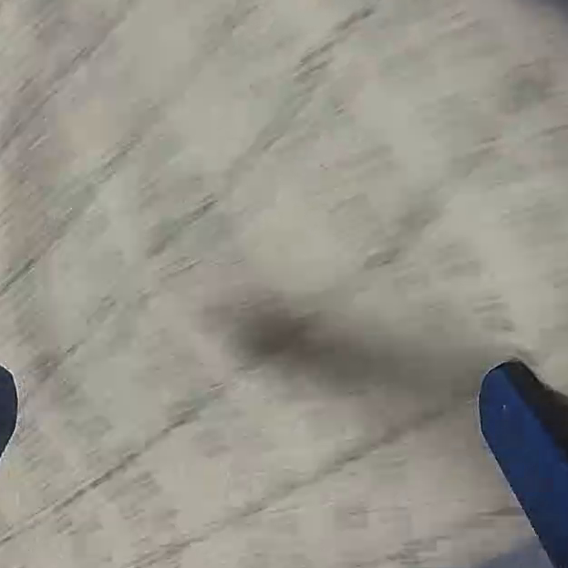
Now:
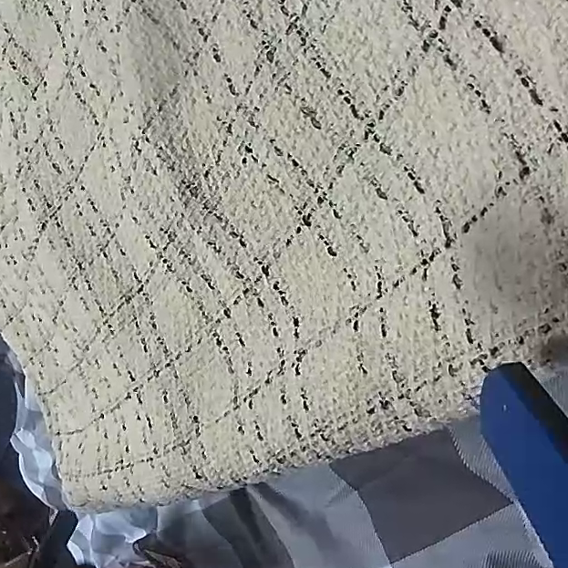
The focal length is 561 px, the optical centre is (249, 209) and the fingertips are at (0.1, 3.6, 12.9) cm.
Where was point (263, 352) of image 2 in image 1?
[127, 539]
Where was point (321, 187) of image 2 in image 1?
[218, 383]
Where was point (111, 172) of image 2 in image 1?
out of view
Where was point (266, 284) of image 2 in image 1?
[135, 471]
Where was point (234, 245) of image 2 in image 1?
[98, 428]
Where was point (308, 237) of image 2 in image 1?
[195, 430]
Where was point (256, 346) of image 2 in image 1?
[119, 533]
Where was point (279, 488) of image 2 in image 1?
out of view
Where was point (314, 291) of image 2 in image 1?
[199, 484]
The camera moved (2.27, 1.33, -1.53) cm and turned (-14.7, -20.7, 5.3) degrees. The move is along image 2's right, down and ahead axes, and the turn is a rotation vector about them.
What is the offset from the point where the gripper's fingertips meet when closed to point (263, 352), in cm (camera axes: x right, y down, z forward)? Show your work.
In image 1: (127, 539)
Lens distortion: too large to triangulate
Estimated depth ≈ 18.8 cm
Right of the camera = (x - centre x) · depth / focal length = (263 - 249) · 18.8 / 561 = 0.5 cm
Down from the camera = (y - centre y) · depth / focal length = (352 - 209) · 18.8 / 561 = 4.8 cm
From the fingertips = (right, down, depth) - fingertips = (0.5, 4.8, 18.8) - (0.1, 3.6, 12.9) = (0.4, 1.2, 5.9) cm
If I closed now, would that point be between the fingertips? no
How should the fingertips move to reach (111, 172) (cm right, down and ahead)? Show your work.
In image 1: out of view, so can't triangulate
Estimated depth ≈ 23.0 cm
Right of the camera ≈ -5.8 cm
Down from the camera ≈ -1.6 cm
From the fingertips = (right, down, depth) - fingertips = (-5.8, -1.6, 23.0) - (0.1, 3.6, 12.9) = (-5.9, -5.2, 10.1) cm
If I closed now, would that point be between the fingertips? no
